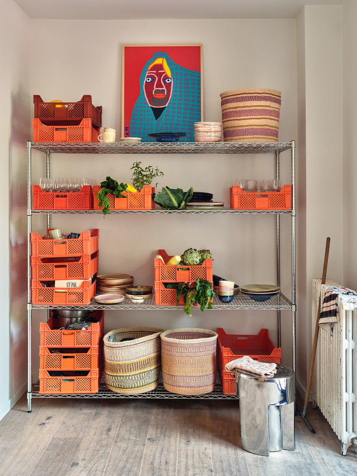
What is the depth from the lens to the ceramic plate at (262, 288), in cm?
299.0
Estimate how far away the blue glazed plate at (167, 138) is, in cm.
288.7
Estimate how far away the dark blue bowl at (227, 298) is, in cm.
286.9
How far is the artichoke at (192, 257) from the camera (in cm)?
284.4
